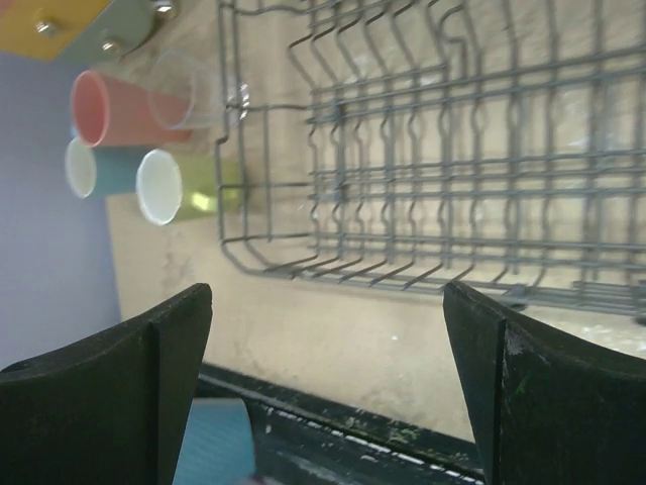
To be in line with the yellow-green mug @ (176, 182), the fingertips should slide 17.7 cm to the left.
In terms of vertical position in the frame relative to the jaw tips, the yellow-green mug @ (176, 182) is further up.
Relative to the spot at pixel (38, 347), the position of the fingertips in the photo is higher.
